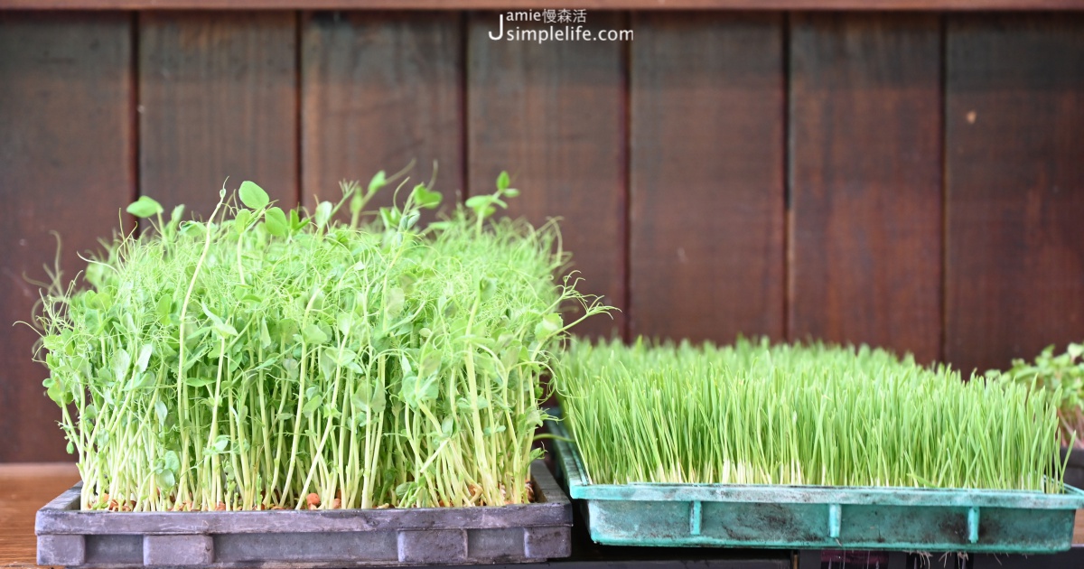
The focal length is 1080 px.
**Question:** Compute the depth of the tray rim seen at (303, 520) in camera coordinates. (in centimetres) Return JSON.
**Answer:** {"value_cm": 65}

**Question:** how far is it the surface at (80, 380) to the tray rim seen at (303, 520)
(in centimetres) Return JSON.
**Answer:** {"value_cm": 17}

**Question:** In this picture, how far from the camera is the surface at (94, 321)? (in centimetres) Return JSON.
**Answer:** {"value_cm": 67}

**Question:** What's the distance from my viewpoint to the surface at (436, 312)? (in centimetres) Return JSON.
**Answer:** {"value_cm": 68}

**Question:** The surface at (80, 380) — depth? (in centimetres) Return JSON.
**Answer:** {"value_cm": 68}

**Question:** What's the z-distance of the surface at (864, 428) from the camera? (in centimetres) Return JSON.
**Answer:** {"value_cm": 69}

